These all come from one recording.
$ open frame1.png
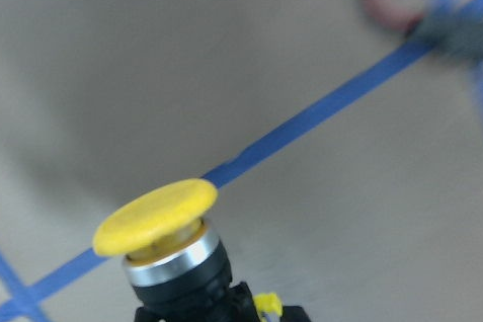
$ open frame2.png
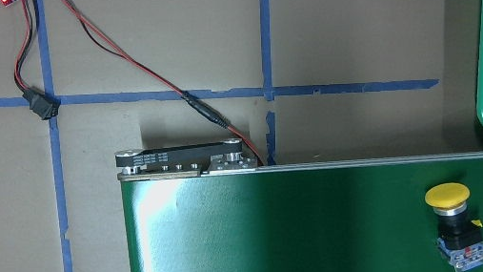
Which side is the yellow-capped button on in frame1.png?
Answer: left
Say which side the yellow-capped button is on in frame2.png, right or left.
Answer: right
